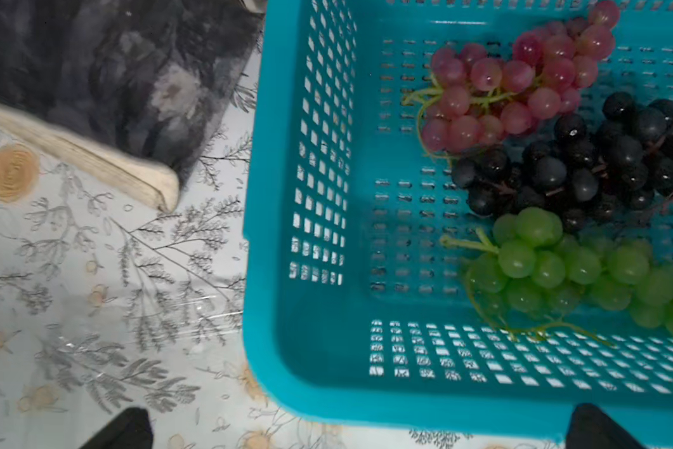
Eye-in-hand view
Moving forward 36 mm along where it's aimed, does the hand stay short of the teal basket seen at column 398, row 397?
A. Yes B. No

A

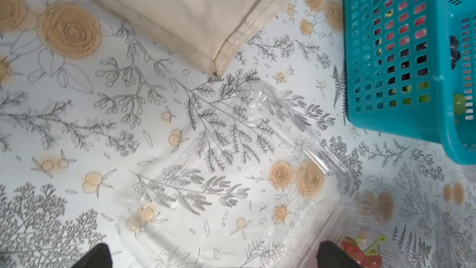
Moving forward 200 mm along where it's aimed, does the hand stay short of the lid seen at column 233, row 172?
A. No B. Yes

A

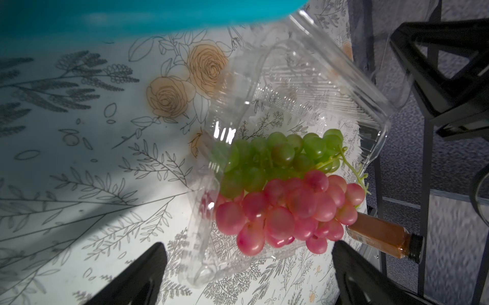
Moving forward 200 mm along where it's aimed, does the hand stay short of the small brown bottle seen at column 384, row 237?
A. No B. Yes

A

